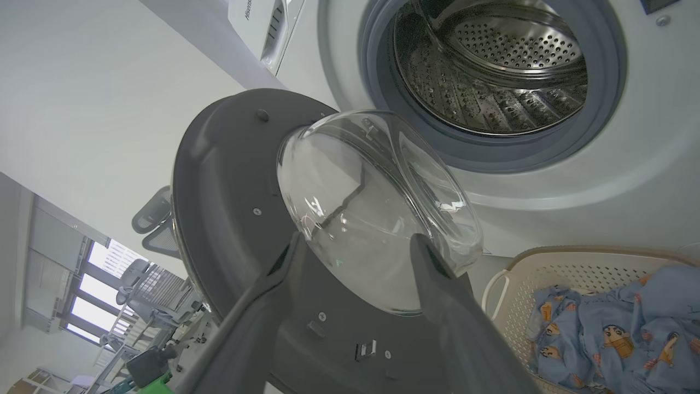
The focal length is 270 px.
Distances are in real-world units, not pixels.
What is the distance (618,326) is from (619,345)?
0.03m

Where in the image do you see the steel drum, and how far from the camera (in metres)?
(493, 60), 0.569 metres

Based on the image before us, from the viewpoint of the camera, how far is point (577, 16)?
209 mm

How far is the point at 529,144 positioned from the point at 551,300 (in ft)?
0.91

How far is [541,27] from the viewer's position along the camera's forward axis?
1.603 feet

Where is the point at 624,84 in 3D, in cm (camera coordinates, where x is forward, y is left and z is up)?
(23.5, -25.8, 10.5)

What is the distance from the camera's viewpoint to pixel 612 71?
0.23 m

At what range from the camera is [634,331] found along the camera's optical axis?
339 millimetres

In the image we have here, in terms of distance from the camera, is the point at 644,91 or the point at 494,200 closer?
the point at 644,91

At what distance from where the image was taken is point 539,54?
520 mm

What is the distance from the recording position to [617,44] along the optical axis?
0.21 m

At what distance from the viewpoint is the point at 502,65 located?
0.56 m

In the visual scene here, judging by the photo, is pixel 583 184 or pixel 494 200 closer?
pixel 583 184

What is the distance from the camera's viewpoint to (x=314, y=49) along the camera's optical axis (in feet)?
1.31

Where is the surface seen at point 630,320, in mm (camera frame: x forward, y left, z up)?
(361, -405, -177)

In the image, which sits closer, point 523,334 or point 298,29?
point 298,29

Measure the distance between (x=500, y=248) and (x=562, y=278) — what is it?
0.481 ft

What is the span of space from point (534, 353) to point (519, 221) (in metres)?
0.22
